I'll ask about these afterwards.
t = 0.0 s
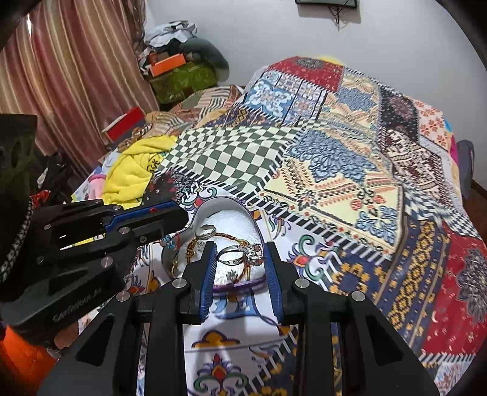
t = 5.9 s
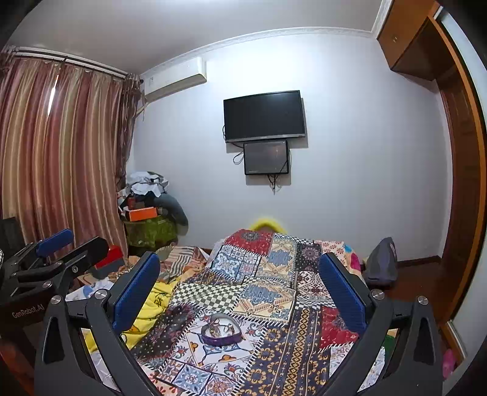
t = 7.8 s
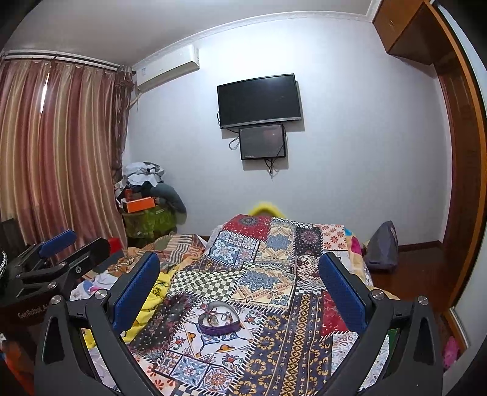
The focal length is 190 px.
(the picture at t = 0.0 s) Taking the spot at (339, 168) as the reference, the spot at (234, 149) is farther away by 0.05 metres.
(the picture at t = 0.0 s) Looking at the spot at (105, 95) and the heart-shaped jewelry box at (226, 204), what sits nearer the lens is the heart-shaped jewelry box at (226, 204).
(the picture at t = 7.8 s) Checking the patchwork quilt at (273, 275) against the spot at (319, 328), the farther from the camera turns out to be the patchwork quilt at (273, 275).
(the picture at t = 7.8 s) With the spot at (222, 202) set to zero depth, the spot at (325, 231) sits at -0.93 metres.
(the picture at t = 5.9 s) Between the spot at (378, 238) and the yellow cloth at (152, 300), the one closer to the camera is the yellow cloth at (152, 300).
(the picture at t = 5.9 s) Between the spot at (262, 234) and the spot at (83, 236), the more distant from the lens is the spot at (83, 236).
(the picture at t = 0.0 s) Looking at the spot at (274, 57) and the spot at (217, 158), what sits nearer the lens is the spot at (217, 158).
